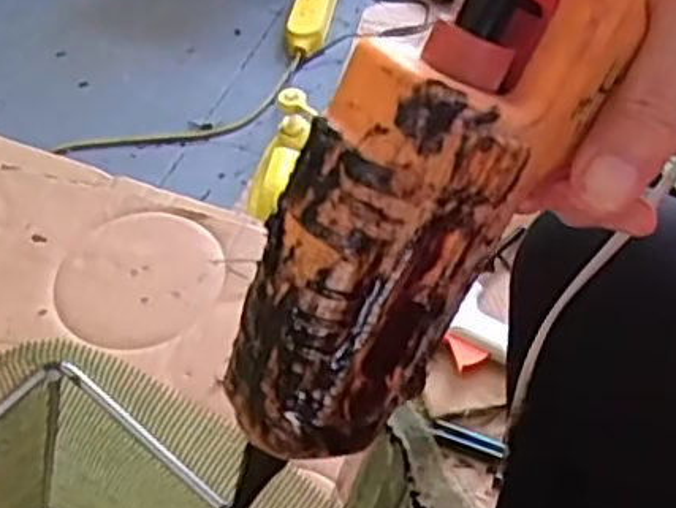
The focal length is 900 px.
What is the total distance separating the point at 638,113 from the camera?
0.670 feet

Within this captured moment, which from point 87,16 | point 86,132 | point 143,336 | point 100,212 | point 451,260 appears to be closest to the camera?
point 451,260

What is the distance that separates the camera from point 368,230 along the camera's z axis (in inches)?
7.66

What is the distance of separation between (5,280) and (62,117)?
72.2 centimetres

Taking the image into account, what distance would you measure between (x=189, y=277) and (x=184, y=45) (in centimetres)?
85.8

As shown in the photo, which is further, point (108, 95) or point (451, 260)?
point (108, 95)

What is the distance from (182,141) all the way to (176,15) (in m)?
0.318

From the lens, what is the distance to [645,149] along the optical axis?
20.5 cm

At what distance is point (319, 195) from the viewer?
0.644 ft

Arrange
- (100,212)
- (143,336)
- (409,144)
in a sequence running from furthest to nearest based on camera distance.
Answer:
(100,212) → (143,336) → (409,144)

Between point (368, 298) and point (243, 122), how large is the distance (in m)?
1.063

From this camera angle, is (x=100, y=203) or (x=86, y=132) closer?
(x=100, y=203)

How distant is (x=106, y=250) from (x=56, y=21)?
950 millimetres

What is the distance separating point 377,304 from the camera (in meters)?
0.205

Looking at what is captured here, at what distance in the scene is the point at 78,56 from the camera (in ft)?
4.564

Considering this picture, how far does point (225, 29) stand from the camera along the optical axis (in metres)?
1.416

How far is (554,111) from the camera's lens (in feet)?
0.657

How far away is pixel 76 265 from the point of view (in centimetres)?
62.9

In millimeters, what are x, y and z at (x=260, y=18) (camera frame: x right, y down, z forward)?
(-124, -378, 1433)

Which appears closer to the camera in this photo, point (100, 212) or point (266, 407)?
point (266, 407)

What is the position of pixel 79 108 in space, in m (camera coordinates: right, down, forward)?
(-0.374, -0.211, 1.305)

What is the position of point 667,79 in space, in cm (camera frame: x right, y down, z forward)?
(7.4, -3.9, 20.1)

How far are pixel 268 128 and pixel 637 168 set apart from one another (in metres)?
1.062
